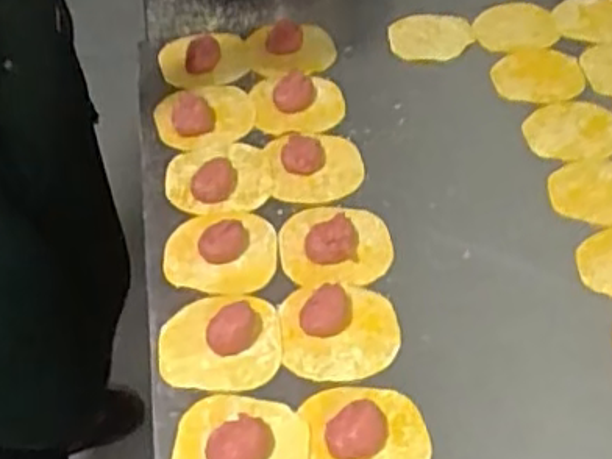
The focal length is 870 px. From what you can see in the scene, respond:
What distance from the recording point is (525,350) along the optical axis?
60.8cm

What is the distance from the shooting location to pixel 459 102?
77.0 centimetres

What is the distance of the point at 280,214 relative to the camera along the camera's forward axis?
69.0cm

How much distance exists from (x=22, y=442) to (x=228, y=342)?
0.41m

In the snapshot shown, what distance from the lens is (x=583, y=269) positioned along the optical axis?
649 mm

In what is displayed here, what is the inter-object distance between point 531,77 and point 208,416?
43.8 cm

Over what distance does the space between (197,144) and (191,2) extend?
216 millimetres

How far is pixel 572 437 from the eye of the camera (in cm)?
56.5

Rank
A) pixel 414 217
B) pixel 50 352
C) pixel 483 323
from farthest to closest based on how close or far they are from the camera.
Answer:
pixel 50 352 → pixel 414 217 → pixel 483 323

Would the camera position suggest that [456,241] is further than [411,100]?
No

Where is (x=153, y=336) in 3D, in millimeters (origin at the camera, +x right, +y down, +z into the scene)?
(-107, 75, 620)

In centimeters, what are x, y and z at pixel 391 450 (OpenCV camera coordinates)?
(5.3, 13.8, 55.6)

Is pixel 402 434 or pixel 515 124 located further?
pixel 515 124

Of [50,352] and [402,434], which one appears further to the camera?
[50,352]

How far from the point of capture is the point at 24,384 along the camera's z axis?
0.87 metres

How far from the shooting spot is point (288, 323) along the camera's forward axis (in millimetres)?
621

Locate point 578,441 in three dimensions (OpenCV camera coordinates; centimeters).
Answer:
(17.3, 13.4, 56.3)

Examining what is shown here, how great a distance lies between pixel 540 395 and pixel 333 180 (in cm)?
23.3

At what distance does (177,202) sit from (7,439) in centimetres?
36.7

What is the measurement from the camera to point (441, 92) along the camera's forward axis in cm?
78.2

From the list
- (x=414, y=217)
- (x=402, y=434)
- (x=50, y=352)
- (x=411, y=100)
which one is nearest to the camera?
(x=402, y=434)

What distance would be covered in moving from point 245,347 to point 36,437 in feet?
1.31

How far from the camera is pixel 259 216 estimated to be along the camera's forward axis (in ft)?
2.26
